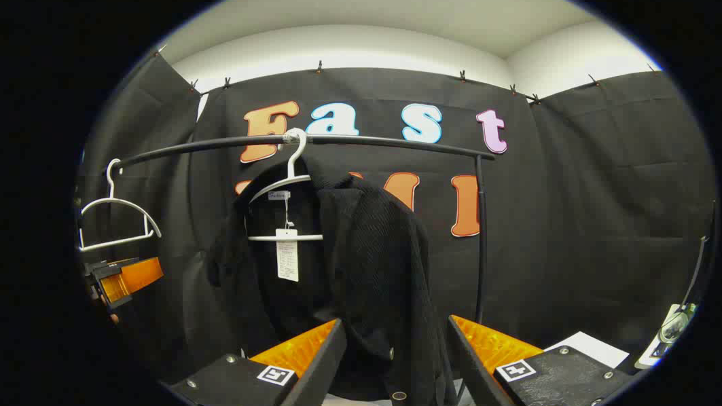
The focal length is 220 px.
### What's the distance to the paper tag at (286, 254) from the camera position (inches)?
That's 13.2 in.

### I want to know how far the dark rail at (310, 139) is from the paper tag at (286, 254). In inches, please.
That's roughly 8.6 in.

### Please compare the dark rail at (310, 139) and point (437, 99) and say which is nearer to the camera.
The dark rail at (310, 139).

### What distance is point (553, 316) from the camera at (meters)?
Around 0.816 m.

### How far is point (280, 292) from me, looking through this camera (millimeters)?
It's roughly 337 mm from the lens.

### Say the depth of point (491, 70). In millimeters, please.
Approximately 1165 mm.

